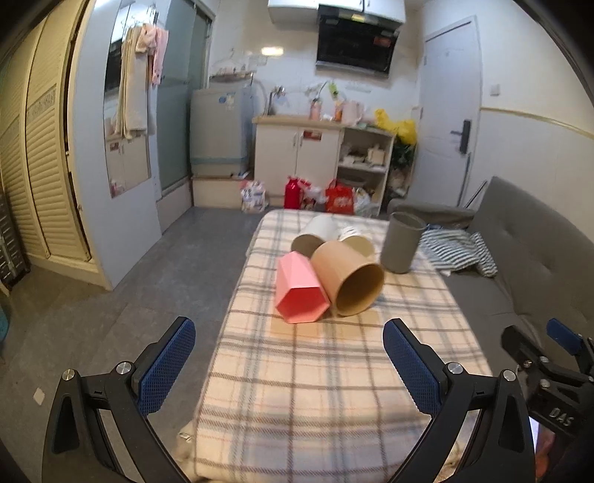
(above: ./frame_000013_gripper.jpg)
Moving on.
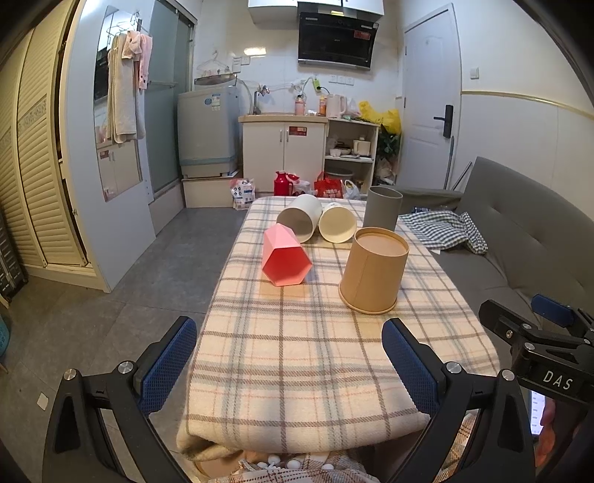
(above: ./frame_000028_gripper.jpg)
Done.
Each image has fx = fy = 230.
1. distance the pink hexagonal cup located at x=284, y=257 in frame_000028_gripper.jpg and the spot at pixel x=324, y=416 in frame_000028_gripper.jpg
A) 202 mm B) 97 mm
A
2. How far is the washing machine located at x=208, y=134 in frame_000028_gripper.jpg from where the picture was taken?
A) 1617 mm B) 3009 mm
A
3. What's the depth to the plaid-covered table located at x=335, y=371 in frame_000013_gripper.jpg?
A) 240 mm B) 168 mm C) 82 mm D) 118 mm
A
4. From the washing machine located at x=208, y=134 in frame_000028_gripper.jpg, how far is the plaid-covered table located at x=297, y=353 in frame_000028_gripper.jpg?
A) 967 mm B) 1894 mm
B
